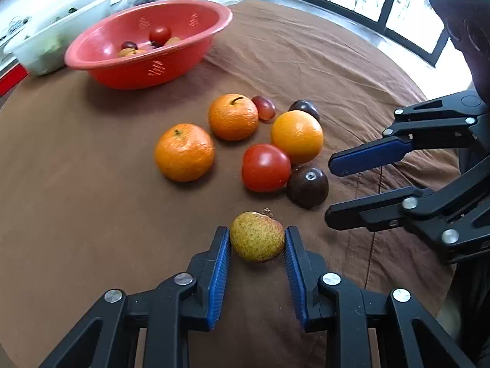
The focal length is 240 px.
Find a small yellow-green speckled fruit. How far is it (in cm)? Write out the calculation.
Position in the image: (257, 236)
Edge pixels: (254, 211), (261, 262)
Span in pixels = √((261 - 254)² + (262 - 211)²) = 51 px
True span ≈ 2.6 cm
Depth = focal length × true span / span in pixels = 240 × 2.6 / 51 = 12.2 cm
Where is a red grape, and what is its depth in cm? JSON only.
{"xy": [264, 107], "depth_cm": 19.7}
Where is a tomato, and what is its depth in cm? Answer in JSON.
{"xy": [265, 168], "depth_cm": 14.7}
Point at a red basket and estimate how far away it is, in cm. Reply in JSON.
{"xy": [149, 69], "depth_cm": 18.6}
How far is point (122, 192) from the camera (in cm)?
15.5
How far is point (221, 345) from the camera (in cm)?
10.7
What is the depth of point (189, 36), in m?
0.28
